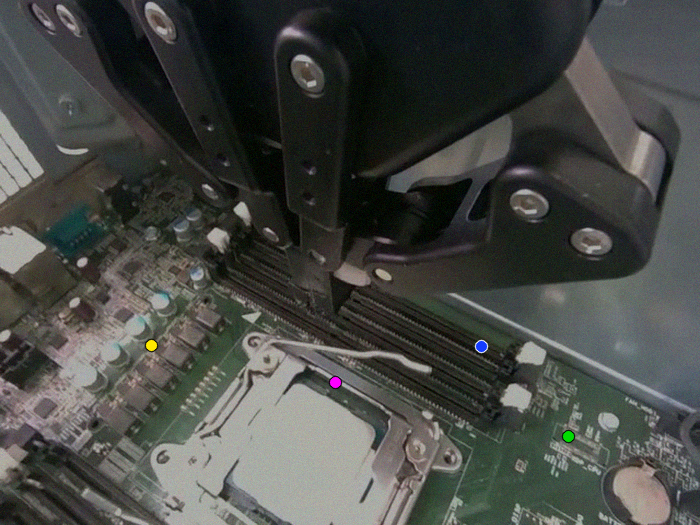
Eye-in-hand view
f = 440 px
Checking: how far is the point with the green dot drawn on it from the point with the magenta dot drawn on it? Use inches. approx. 3.8 inches
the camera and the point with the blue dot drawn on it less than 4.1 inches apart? no
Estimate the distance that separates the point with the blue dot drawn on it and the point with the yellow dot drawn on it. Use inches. approx. 5.7 inches
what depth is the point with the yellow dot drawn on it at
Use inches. approx. 7.4 inches
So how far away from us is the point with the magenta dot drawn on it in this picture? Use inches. approx. 7.1 inches
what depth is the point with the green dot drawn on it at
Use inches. approx. 6.8 inches
